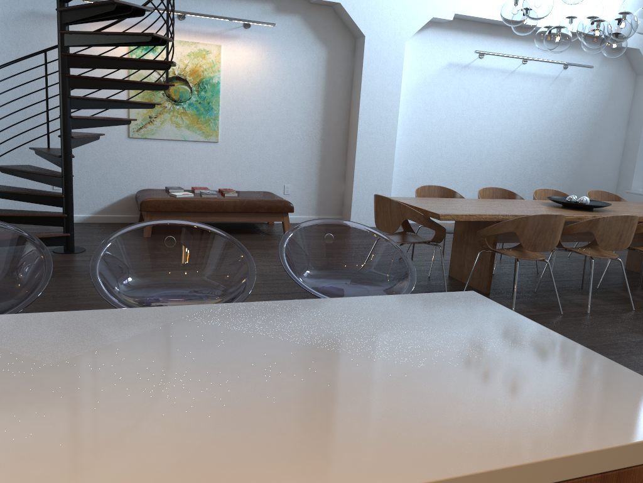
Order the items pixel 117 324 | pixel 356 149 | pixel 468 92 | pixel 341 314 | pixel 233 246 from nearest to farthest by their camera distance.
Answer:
pixel 117 324
pixel 341 314
pixel 233 246
pixel 356 149
pixel 468 92

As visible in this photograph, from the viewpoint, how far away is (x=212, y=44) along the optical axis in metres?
6.93

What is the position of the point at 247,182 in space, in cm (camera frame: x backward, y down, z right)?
(-747, -80, -100)

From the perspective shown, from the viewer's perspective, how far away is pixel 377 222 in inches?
192

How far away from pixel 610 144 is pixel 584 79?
128 cm

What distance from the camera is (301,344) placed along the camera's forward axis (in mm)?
1376

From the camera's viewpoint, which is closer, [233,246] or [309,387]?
[309,387]

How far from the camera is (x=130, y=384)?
1115 millimetres

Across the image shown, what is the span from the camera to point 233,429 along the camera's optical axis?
981mm

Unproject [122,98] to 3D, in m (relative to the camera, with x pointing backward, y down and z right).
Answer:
(-6.71, -1.72, -2.40)

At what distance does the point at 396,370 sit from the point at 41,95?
646cm

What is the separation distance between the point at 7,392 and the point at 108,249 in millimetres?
849

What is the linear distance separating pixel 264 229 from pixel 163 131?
5.74 feet

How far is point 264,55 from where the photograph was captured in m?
7.19

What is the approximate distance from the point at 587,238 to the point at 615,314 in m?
1.20

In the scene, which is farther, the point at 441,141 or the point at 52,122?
the point at 441,141

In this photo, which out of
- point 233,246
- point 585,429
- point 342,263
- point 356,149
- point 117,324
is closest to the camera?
point 585,429

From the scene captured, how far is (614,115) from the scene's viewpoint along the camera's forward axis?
9.44 metres

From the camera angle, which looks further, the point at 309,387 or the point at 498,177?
the point at 498,177

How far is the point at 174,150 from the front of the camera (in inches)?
278

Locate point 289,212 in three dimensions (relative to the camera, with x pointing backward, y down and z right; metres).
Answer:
(-6.80, -0.36, -0.39)

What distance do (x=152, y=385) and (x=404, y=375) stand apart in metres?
0.54

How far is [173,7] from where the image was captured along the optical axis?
5233mm
